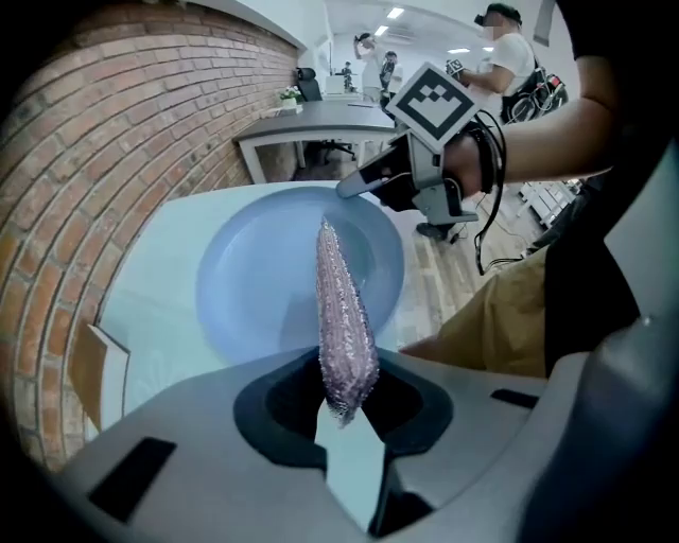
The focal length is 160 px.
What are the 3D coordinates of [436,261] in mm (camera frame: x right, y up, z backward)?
(781, 54, -1147)

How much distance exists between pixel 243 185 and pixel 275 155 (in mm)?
569

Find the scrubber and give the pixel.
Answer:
[342,312]

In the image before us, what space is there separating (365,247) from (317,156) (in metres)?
2.362

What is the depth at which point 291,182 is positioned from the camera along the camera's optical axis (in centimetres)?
31.1

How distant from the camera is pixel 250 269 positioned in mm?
198

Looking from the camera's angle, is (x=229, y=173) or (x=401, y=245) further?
(x=229, y=173)

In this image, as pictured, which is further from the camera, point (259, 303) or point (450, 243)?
point (450, 243)

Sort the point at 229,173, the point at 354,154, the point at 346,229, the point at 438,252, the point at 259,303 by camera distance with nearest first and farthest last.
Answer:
the point at 259,303 → the point at 346,229 → the point at 229,173 → the point at 438,252 → the point at 354,154

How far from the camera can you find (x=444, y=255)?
3.863 feet

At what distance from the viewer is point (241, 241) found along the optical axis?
0.699 feet

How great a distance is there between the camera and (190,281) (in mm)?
197

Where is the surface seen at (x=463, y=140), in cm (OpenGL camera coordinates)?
(11.6, 11.8, -10.1)

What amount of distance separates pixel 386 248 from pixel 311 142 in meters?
2.632

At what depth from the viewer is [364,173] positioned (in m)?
0.175

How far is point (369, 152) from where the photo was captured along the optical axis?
2063 millimetres

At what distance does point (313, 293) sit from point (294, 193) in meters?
0.163

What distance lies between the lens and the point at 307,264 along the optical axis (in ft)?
0.662
